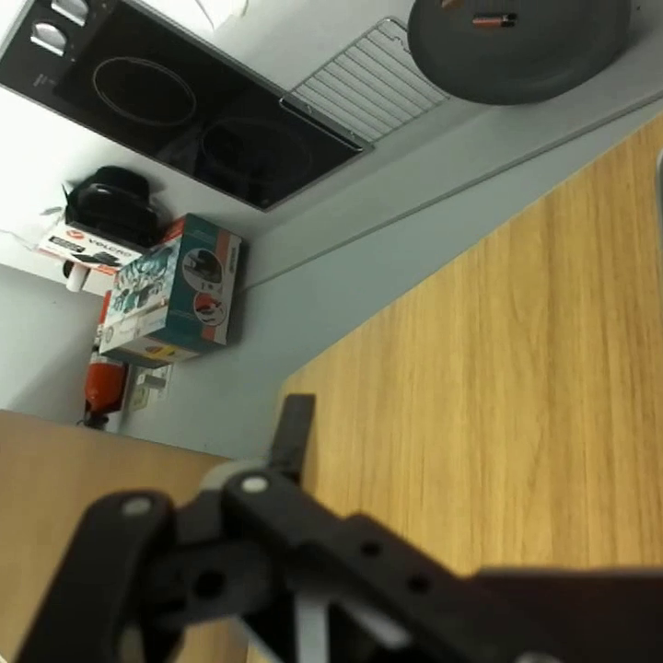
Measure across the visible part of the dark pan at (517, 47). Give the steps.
True span: about 25.5 cm
Edge pixels: (410, 52), (620, 52)
Apparent span = 620 - 410 = 210 px
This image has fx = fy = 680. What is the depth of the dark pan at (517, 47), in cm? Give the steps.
Depth = focal length * true span / apparent span = 680 * 25.5 / 210 = 82.6 cm
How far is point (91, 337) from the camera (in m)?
1.742
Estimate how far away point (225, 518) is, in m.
0.112
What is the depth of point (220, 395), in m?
1.369
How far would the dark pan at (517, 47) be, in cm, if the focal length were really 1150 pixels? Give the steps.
Depth = focal length * true span / apparent span = 1150 * 25.5 / 210 = 139.6 cm
